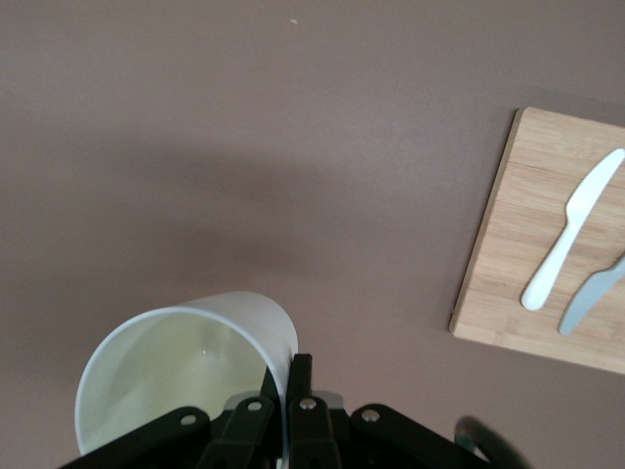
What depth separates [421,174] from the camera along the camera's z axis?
14.77 inches

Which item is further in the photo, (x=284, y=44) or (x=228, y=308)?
(x=284, y=44)

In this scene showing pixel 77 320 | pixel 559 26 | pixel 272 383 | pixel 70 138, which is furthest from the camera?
pixel 77 320

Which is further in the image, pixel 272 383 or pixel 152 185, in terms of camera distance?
pixel 152 185

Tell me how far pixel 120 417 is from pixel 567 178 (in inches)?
15.84

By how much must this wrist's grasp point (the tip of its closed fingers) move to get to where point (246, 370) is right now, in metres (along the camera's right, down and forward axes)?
(-0.027, 0.015, 0.046)

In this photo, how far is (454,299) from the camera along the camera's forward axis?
400mm

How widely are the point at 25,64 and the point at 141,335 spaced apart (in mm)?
361

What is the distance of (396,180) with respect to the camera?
377mm

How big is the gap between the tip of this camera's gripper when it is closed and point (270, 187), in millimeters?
248

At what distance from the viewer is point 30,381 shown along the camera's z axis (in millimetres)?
438

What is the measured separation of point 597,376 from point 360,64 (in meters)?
0.416

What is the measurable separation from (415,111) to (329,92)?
0.085 meters

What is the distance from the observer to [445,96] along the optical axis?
360mm

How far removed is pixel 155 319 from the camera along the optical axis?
171 millimetres

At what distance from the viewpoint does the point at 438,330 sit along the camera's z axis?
407 mm

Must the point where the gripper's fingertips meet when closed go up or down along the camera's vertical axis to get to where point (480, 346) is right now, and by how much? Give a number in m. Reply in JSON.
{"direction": "down", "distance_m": 0.060}

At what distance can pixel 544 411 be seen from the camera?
16.54 inches

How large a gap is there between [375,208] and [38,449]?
49.5cm

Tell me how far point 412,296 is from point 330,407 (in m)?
0.293

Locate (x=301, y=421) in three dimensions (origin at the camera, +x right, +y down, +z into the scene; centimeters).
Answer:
(-0.4, 5.3, 10.8)

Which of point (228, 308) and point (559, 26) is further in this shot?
point (559, 26)

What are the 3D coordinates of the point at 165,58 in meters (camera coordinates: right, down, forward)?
(-0.144, -0.172, 0.363)

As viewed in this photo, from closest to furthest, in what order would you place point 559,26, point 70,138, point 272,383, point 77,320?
point 272,383 → point 559,26 → point 70,138 → point 77,320

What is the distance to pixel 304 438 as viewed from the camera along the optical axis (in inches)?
3.75

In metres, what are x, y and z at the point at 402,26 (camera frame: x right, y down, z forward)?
(0.082, -0.195, 0.349)

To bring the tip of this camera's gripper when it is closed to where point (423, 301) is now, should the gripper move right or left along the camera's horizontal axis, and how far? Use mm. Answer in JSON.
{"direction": "right", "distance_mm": 126}
